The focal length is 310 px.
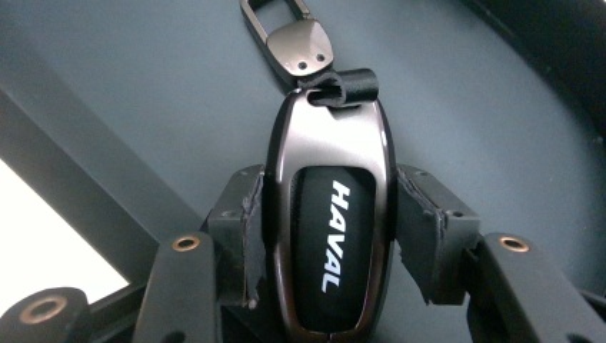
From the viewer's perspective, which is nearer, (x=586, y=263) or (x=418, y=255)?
(x=418, y=255)

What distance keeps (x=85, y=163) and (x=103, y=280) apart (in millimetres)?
43

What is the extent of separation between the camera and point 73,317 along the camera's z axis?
50 mm

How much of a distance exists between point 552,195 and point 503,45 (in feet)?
0.197

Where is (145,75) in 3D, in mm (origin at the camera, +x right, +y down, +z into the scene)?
(-59, -36, 116)

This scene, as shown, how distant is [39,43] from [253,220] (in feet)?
0.367

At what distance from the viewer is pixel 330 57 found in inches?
4.34

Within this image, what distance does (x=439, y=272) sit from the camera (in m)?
0.068

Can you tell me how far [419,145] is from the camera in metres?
0.116

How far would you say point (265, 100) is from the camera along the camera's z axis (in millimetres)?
116

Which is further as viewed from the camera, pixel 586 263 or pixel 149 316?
pixel 586 263

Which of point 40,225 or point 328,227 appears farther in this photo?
point 40,225

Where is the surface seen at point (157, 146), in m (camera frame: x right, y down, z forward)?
(-0.053, -0.010, 0.114)

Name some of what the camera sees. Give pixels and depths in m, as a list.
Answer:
- metal clip [289,39]: 0.111 m

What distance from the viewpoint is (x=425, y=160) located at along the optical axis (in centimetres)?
11.6

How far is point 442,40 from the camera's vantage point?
118mm

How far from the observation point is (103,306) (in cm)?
5.9
